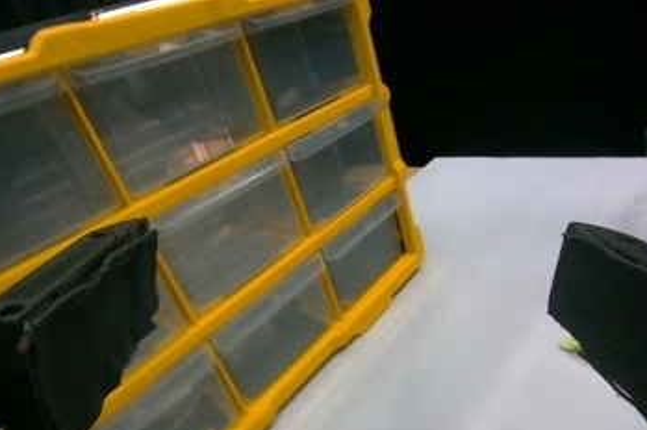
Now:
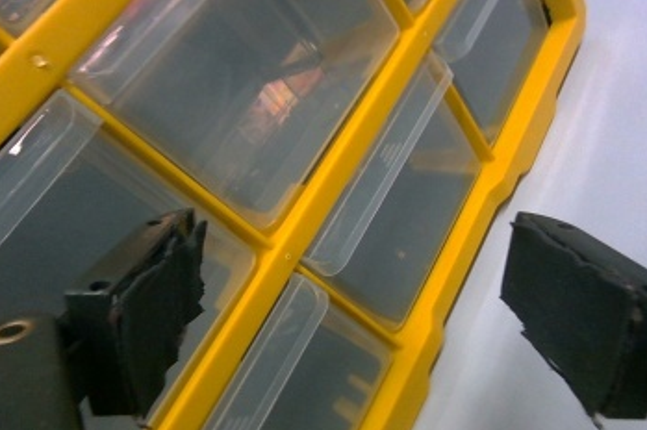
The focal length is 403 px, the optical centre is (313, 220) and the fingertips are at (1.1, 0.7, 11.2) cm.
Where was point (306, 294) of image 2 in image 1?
[203, 357]
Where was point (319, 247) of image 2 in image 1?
[220, 333]
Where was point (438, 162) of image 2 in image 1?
[313, 310]
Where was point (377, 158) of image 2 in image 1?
[268, 298]
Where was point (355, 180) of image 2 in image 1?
[251, 306]
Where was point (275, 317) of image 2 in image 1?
[182, 363]
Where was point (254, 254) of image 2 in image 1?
[185, 326]
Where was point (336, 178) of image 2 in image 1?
[242, 301]
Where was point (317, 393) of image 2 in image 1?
out of view
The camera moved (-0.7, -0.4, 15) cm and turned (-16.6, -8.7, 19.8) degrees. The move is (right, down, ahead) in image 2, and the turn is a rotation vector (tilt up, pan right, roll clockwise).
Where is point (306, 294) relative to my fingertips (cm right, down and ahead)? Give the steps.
Same point in image 1: (203, 357)
Lens distortion: small
With the camera's turn undone = (203, 357) rotated by (16.6, 8.7, -19.8) degrees = (300, 252)
Shift in y = 252 - 294 = -42 px
Pixels from centre = 252 - 220 = 32 px
Depth = (focal length * move down - pixels from centre * move ahead) / shift = (403 * (-0.4) - 32 * 15) / (-42) = (-161.2 - 480) / (-42) = -641.2 / (-42) = 15.3 cm
Right of the camera = (x - centre x) * depth / focal length = (306 - 313) * 15.3 / 403 = -0.3 cm
Down from the camera = (y - centre y) * depth / focal length = (294 - 220) * 15.3 / 403 = 2.8 cm
From the fingertips = (right, down, depth) - fingertips = (-0.3, 2.8, 15.3) - (1.1, 0.7, 11.2) = (-1.4, 2.1, 4.1) cm
Between the fingers? no
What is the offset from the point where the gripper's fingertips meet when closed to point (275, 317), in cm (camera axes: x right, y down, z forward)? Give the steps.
Same point in image 1: (182, 363)
Lens distortion: small
With the camera's turn undone = (182, 363) rotated by (16.6, 8.7, -19.8) degrees = (284, 262)
Shift in y = 262 - 317 = -55 px
Pixels from centre = 262 - 220 = 42 px
Depth = (focal length * move down - pixels from centre * move ahead) / shift = (403 * (-0.4) - 42 * 15) / (-55) = (-161.2 - 630) / (-55) = -791.2 / (-55) = 14.4 cm
Right of the camera = (x - centre x) * depth / focal length = (275 - 313) * 14.4 / 403 = -1.4 cm
Down from the camera = (y - centre y) * depth / focal length = (317 - 220) * 14.4 / 403 = 3.5 cm
From the fingertips = (right, down, depth) - fingertips = (-1.4, 3.5, 14.4) - (1.1, 0.7, 11.2) = (-2.5, 2.8, 3.2) cm
Between the fingers? no
